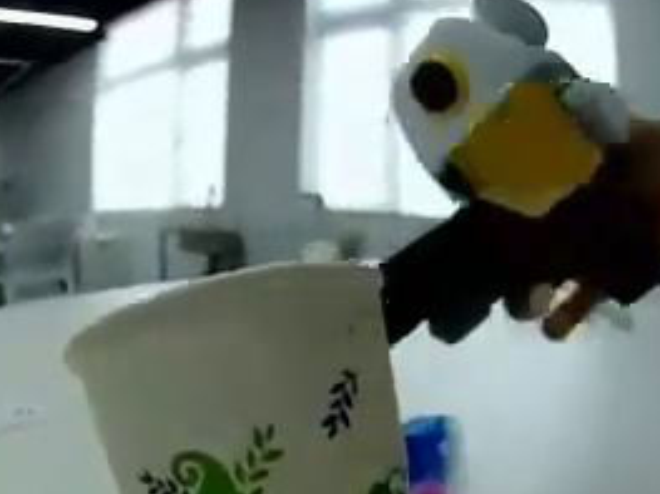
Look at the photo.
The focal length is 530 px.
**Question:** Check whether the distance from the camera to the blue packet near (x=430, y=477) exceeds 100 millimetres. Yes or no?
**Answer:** Yes.

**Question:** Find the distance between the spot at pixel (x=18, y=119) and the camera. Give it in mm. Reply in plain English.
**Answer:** I'd estimate 5029 millimetres.

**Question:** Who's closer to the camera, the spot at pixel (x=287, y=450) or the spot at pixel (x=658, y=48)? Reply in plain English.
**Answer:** The spot at pixel (x=287, y=450) sits closer.

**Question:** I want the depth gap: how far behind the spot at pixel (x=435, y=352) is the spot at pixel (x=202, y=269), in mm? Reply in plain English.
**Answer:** The spot at pixel (x=202, y=269) is 2489 millimetres farther back.

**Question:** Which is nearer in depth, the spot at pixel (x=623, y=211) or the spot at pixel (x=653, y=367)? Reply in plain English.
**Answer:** The closer one is the spot at pixel (x=623, y=211).

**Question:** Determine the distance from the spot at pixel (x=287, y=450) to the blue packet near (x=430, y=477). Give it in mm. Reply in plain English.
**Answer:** About 251 millimetres apart.

